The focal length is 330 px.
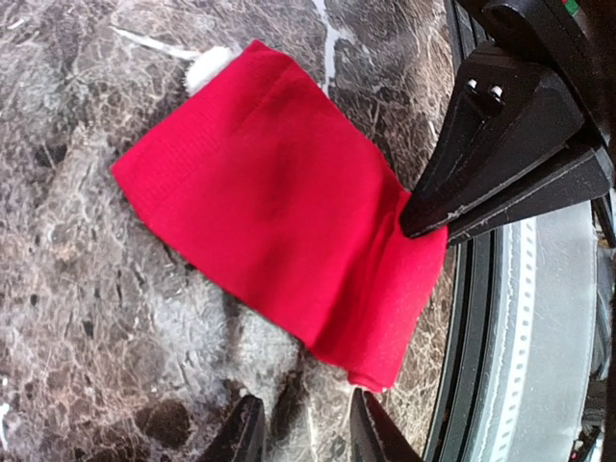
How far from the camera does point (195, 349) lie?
0.089m

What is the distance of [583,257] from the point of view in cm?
35.6

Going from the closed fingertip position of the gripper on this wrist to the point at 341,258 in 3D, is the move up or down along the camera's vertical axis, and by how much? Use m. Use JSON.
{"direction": "up", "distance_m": 0.043}

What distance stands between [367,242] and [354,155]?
1.28 inches

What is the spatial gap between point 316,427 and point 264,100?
117 mm

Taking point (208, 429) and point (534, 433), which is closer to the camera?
point (208, 429)

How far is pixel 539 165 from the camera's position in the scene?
8.3cm

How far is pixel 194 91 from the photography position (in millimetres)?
98

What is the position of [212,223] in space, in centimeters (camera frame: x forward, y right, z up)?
(9.3, -2.5, 0.2)

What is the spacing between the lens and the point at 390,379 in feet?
0.326

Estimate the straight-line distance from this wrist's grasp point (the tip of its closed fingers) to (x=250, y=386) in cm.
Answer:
1.9

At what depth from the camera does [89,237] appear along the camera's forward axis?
0.077 m

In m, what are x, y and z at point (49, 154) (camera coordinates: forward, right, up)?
(0.072, -0.070, 0.022)

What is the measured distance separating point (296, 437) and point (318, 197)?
8.5 centimetres

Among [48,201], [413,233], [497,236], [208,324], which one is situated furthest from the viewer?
[497,236]

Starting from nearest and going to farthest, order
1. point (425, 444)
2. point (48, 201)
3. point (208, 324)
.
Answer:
point (48, 201)
point (208, 324)
point (425, 444)

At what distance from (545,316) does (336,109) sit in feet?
0.860

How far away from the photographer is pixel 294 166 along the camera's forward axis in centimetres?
10.9

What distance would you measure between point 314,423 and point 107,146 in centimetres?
11.4

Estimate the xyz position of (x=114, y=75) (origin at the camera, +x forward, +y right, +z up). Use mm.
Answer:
(83, -58, 49)

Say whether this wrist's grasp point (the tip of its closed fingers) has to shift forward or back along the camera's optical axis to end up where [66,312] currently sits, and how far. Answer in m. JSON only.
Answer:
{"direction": "back", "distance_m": 0.019}

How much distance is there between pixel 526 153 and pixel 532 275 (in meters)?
0.194

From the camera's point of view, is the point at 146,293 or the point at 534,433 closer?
the point at 146,293

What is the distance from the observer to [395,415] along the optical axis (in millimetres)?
128

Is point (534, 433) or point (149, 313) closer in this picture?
point (149, 313)

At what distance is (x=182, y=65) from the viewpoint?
3.77 inches

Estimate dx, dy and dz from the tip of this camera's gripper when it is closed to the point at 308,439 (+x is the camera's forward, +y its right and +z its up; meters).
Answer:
(0.014, 0.001, -0.023)
